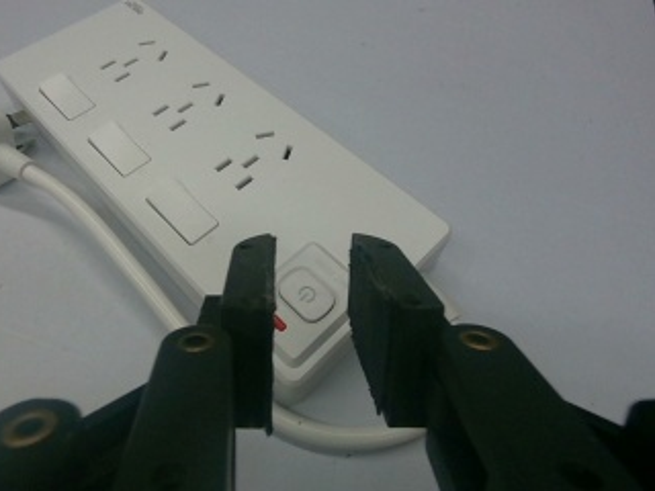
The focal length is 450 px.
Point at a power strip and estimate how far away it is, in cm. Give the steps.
Pixel: (215, 170)
Edge pixels: (139, 239), (288, 107)
Span in the image = √((288 − 139)² + (239 − 107)²) = 199 px
True span ≈ 8.7 cm
Distance = focal length × true span ÷ span in the image = 450 × 8.7 ÷ 199 = 19.7 cm
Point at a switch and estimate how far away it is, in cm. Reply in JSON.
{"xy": [58, 88], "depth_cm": 20.6}
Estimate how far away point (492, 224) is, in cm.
19.7
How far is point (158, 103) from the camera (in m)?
0.201
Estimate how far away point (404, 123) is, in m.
0.227
